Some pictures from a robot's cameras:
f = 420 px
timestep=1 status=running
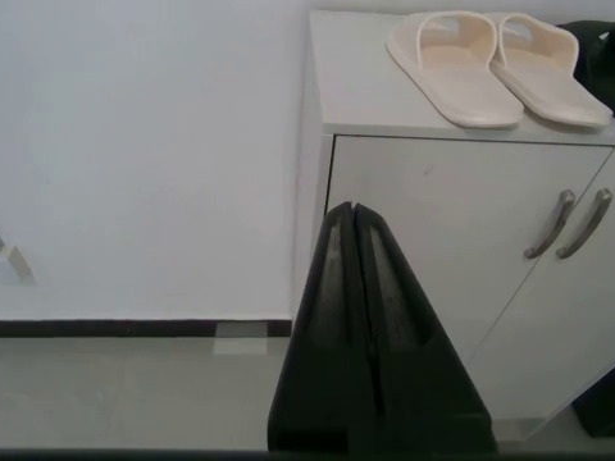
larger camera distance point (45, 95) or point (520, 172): point (45, 95)
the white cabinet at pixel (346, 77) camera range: 324 mm
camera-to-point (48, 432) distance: 725 mm
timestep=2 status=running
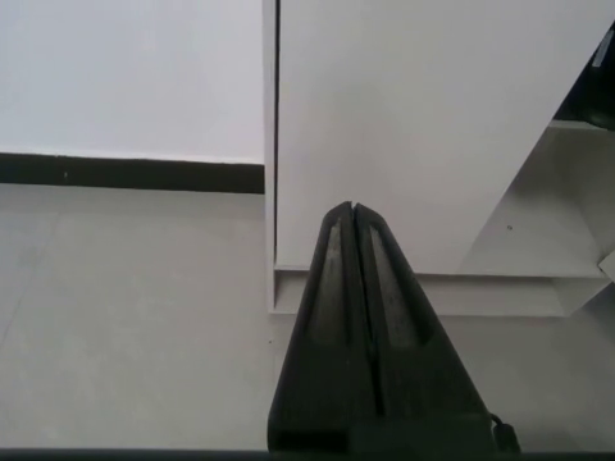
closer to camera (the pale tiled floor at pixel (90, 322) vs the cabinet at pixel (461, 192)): the cabinet
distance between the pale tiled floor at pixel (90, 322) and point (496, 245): 515 mm
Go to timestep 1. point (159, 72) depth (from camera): 496 mm
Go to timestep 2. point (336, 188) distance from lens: 372 mm
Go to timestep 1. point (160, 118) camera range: 532 mm
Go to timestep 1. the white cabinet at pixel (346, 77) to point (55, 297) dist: 687 mm
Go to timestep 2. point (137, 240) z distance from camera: 614 mm
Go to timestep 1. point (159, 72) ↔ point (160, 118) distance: 58 mm
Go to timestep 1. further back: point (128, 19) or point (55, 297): point (55, 297)
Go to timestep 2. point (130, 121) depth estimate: 581 mm
